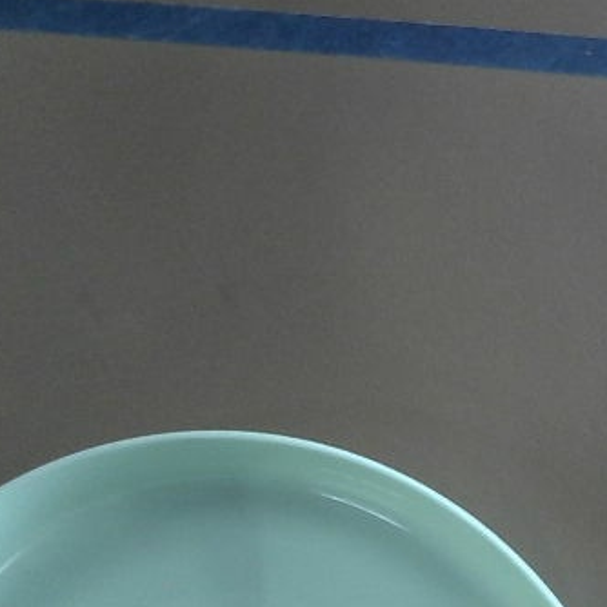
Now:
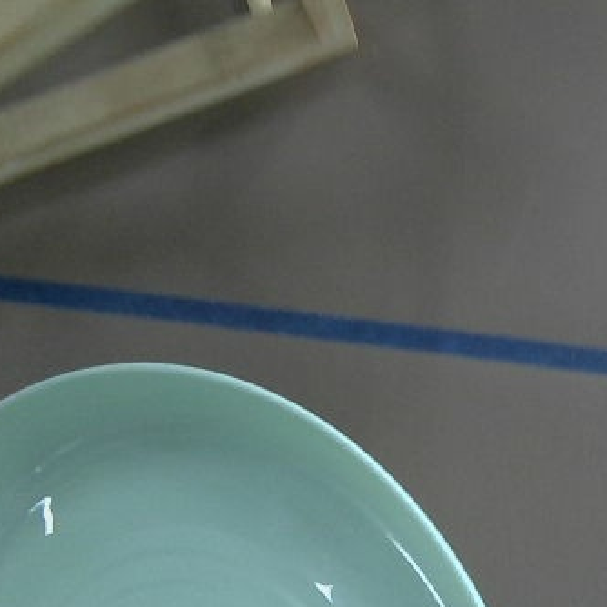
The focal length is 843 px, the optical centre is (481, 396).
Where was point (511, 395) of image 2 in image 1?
[499, 109]
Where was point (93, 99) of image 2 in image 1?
out of view
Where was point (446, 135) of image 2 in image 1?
out of view
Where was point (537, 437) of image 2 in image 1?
[539, 172]
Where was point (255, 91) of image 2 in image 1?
out of view
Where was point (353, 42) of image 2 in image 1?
out of view
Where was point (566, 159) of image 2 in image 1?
out of view
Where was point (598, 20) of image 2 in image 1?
out of view
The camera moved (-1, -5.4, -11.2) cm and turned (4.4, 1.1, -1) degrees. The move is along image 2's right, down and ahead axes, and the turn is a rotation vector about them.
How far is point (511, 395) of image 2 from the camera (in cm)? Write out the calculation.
Match in image 1: (499, 109)
Lens distortion: small
Without the rotation = (499, 109) rotated by (-4.4, -1.1, 1) degrees = (487, 180)
Disparity in y = 180 - 395 = -215 px
Pixels from centre = 180 - 396 = -216 px
Depth = (focal length · move down - pixels from centre · move ahead) / disparity = (843 · (-5.4) - (-216) · (-11.2)) / (-215) = (-4552.2 - 2419.2) / (-215) = -6971.4 / (-215) = 32.4 cm
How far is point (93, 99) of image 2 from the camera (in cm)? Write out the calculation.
Match in image 1: out of view, so can't triangulate
Depth ≈ 33.6 cm
